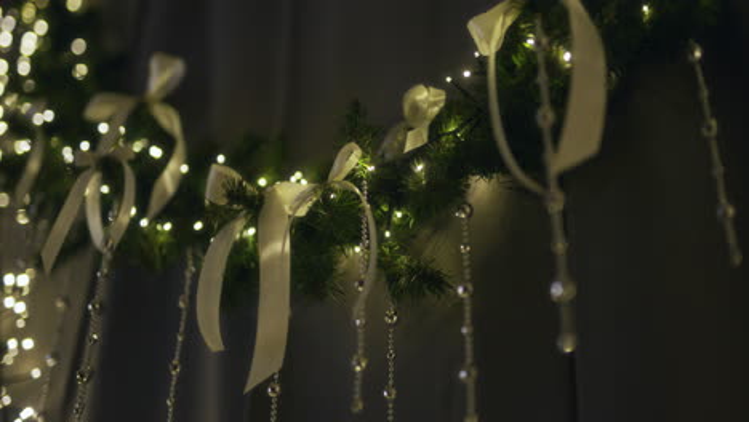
What's the distance from my viewpoint to the dangling ornament string @ column 556, row 205? In meters, please. Just the number.
0.728

The cream ribbon bow @ column 271, row 261 is how far from the camera? In meters, please. Just the number.
0.942

Determine whether point column 616, row 360 or point column 442, row 8 is closer to the camera.
point column 616, row 360

how far point column 56, row 162 from the dangling ornament string @ column 556, row 205
In meters, please. Just the number.
0.722

I'd like the distance from the camera to point column 340, row 91. In meters, please. Just the number.
1.225

Tell me the distance from the viewpoint to point column 56, row 162. In meters, please. Just the number.
1.202

How much distance lies between point column 616, row 360 and the cream ribbon bow @ column 271, row 261, point to point? In meters, please. Just the number.
0.351

How far is point column 340, row 91 away from point column 442, row 8? In meters, please. Just the number.
0.170

